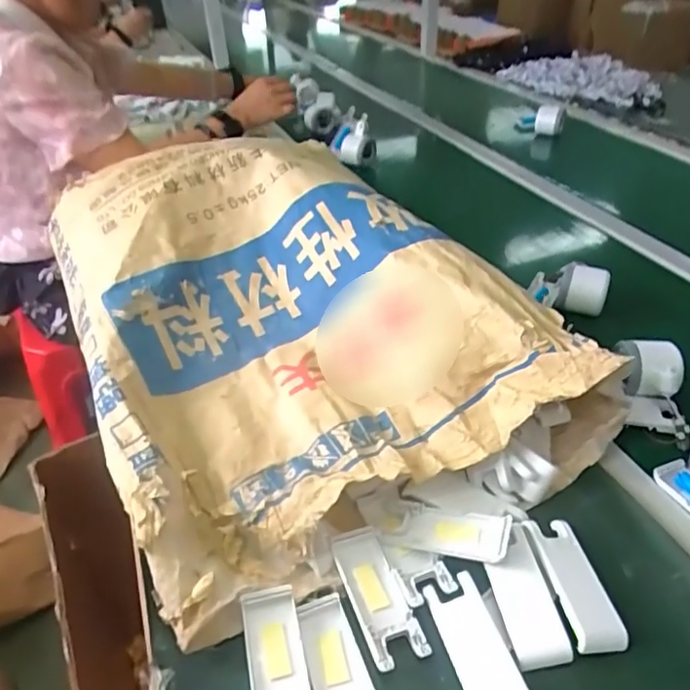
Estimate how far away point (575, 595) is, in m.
0.418
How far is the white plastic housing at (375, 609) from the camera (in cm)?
42.6
